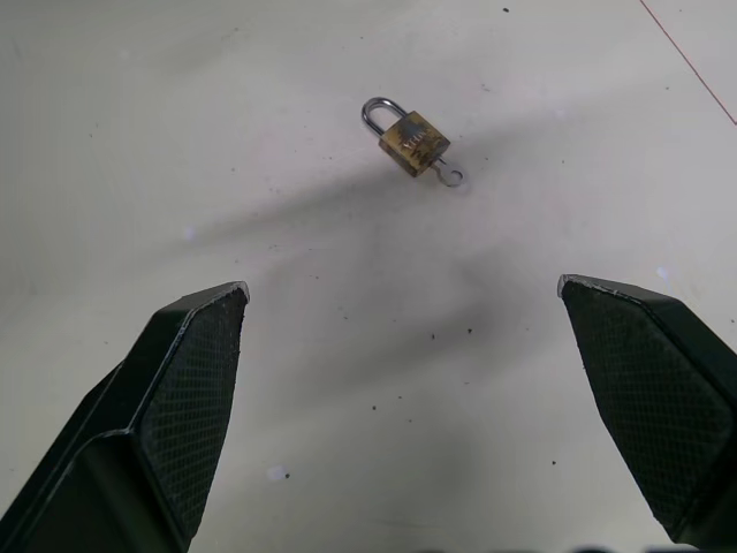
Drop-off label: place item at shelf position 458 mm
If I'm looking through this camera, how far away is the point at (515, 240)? 7.6 inches
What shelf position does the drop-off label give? The label gives a shelf position of 458 mm.
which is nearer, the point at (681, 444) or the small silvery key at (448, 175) the point at (681, 444)
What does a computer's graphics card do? It produces the images that are shown on the computer's screen.
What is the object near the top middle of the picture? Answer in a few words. A padlock with a key
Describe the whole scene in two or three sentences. A small padlock with a key in it lies on a pale, scuffed surface dotted with dark specks. Two dark gripper fingers with textured pads reach in from the lower left and lower right. A thin red line crosses the upper right corner.
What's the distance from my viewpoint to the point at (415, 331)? 6.8 inches
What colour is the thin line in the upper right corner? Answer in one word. Red
